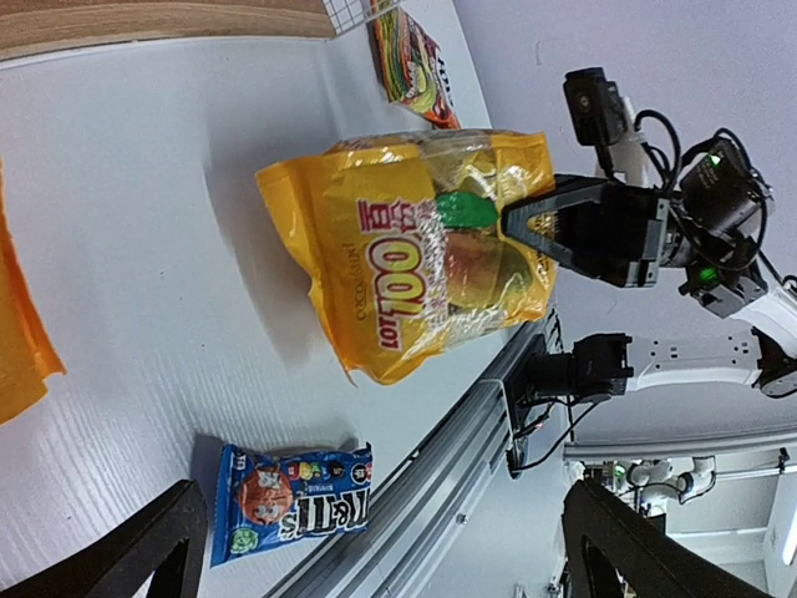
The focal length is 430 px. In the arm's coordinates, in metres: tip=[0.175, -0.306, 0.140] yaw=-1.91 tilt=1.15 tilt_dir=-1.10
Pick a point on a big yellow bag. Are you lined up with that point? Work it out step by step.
Big yellow bag: pixel (389, 218)
Spot straight below the gripper: (139, 449)
Gap right in the image ≈ 0.067 m
Gap up in the image ≈ 0.114 m
Image right, in the arm's axes = (cos(yaw), sin(yaw)) = (cos(-1.91), sin(-1.91)) = (-0.333, -0.943)
Image up, in the arm's axes = (-sin(yaw), cos(yaw)) = (0.943, -0.333)
Move = gap right × image right + gap up × image up = 0.067 × (-0.333, -0.943) + 0.114 × (0.943, -0.333) = (0.085, -0.101) m
New position = tip + move = (0.175, -0.306) + (0.085, -0.101) = (0.260, -0.407) m
Distance to move = √(0.085² + (-0.101)²) = 0.132 m
Lined up (within 0.02 m)? 0.132 ≥ 0.02, so no
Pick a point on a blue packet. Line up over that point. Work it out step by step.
Blue packet: pixel (275, 501)
Spot straight below the gripper: (139, 449)
Gap right in the image ≈ 0.068 m
Gap up in the image ≈ -0.026 m
Image right, in the arm's axes = (cos(yaw), sin(yaw)) = (cos(-1.91), sin(-1.91)) = (-0.333, -0.943)
Image up, in the arm's axes = (-sin(yaw), cos(yaw)) = (0.943, -0.333)
Move = gap right × image right + gap up × image up = 0.068 × (-0.333, -0.943) + (-0.026) × (0.943, -0.333) = (-0.047, -0.055) m
New position = tip + move = (0.175, -0.306) + (-0.047, -0.055) = (0.128, -0.361) m
Distance to move = √((-0.047)² + (-0.055)²) = 0.072 m
Lined up to begin with (within 0.02 m)? 0.072 ≥ 0.02, so no
